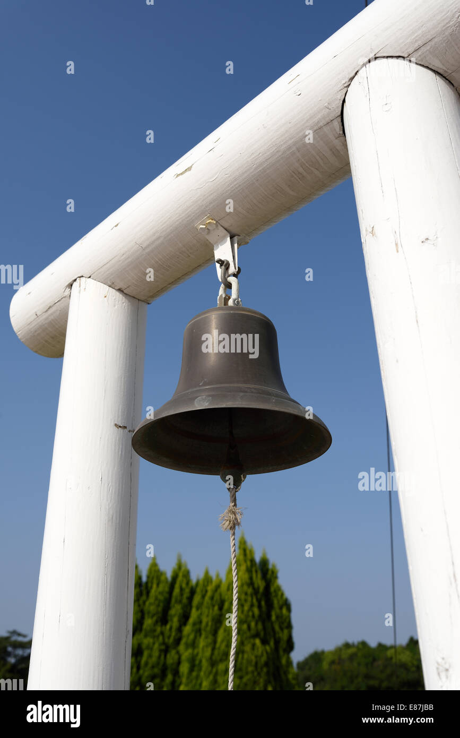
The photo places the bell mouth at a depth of 5.3 ft.
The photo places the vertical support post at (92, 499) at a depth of 5.2 ft.
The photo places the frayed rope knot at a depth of 4.5 ft.
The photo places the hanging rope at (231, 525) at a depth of 4.5 ft.
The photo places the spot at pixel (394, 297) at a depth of 4.0 ft.
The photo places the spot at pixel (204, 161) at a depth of 5.1 ft.
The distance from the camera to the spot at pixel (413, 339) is 3.9 ft.
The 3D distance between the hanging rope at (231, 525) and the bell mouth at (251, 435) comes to 0.9 ft.
